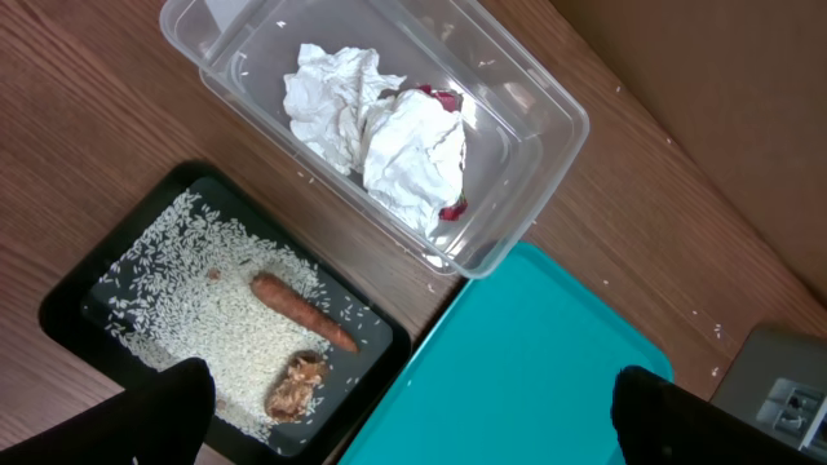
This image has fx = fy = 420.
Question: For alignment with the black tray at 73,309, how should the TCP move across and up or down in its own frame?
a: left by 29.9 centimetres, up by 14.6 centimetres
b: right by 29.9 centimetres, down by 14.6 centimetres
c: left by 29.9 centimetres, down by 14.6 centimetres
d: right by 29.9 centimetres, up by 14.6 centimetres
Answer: c: left by 29.9 centimetres, down by 14.6 centimetres

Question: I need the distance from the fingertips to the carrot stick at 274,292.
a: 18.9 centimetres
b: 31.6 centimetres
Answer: b: 31.6 centimetres

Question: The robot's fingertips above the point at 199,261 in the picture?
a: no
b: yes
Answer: a: no

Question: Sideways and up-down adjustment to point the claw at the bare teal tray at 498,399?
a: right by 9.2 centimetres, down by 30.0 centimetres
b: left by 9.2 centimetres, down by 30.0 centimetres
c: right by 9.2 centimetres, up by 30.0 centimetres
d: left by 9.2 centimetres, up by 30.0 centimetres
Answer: a: right by 9.2 centimetres, down by 30.0 centimetres

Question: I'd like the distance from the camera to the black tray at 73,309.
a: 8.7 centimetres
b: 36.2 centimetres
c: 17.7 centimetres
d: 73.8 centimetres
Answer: b: 36.2 centimetres

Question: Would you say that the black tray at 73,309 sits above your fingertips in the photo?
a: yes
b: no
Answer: a: yes

